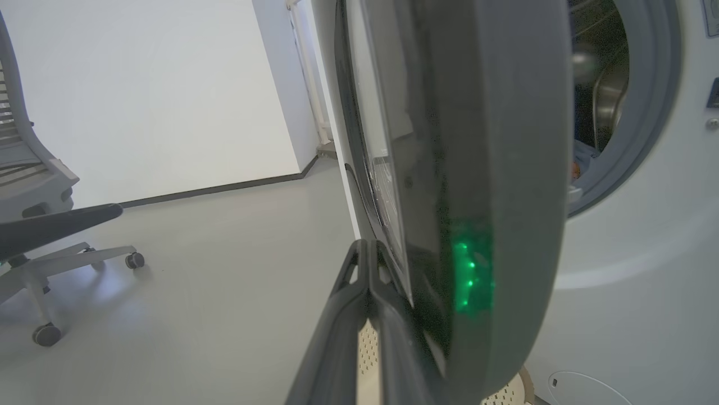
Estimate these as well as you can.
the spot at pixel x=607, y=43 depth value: 43 cm
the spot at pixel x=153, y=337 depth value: 70 cm
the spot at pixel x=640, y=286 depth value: 24 cm
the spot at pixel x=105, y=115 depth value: 158 cm
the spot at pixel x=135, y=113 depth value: 160 cm
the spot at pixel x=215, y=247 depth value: 107 cm
